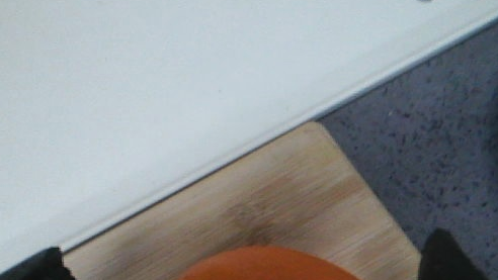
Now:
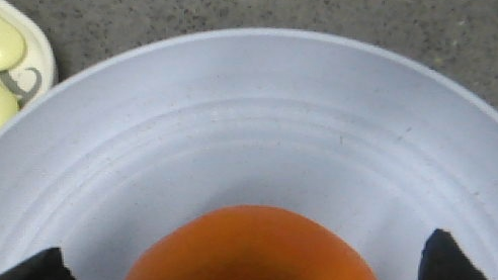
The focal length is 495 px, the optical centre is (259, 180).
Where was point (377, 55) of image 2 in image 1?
out of view
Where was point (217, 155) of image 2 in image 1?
out of view
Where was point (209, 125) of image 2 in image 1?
out of view
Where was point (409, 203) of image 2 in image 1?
out of view
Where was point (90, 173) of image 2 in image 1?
out of view
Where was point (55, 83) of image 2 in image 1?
out of view
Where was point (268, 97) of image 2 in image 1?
out of view
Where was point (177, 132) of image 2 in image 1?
out of view
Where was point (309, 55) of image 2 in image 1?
out of view
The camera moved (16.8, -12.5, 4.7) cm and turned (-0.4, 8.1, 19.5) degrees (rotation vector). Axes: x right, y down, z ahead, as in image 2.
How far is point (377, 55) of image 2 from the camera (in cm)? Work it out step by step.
In image 1: out of view, so can't triangulate
Estimated depth: about 17.1 cm
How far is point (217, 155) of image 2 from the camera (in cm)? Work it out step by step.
In image 1: out of view, so can't triangulate
Estimated depth: about 19.1 cm
